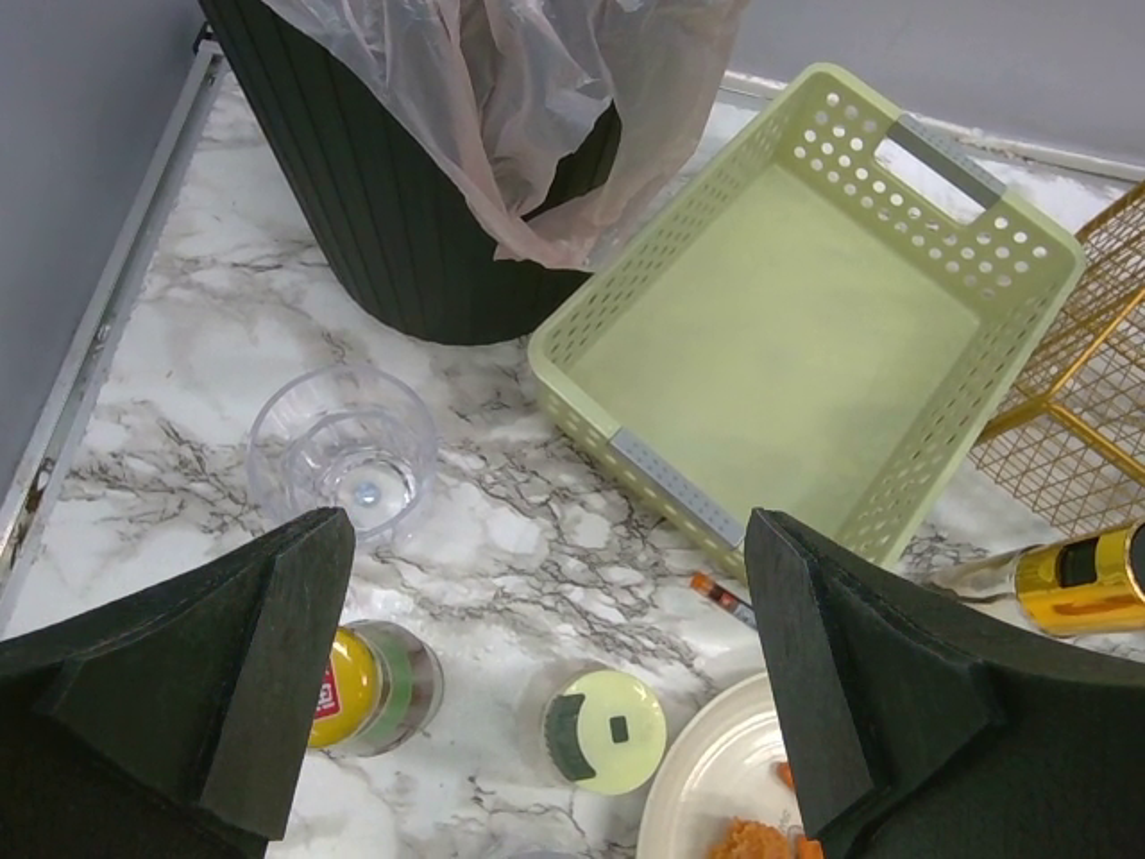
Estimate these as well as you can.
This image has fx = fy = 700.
With the yellow-lidded jar located at (367, 686) as the goal, is the required motion of the pale green perforated basket located at (805, 340) to the left or to the right in the image?
A) left
B) right
A
With the black ribbed bin located at (403, 224) as the goal, is the required motion of the green-capped bottle located at (600, 731) to the left or to the right in the image?
A) left
B) right
A
Considering the gripper fingers open to 10cm, is the pale green perforated basket located at (805, 340) too wide to fit between them?
A) No
B) Yes
B
